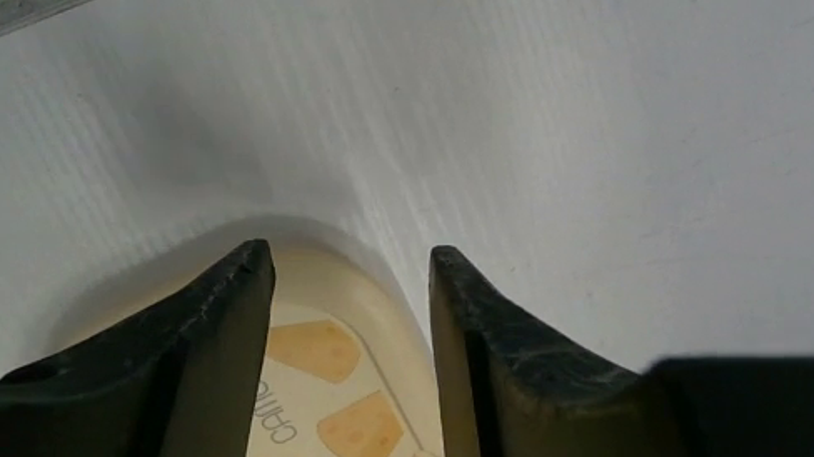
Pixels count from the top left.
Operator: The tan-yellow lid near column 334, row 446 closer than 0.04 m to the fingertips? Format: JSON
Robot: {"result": false}
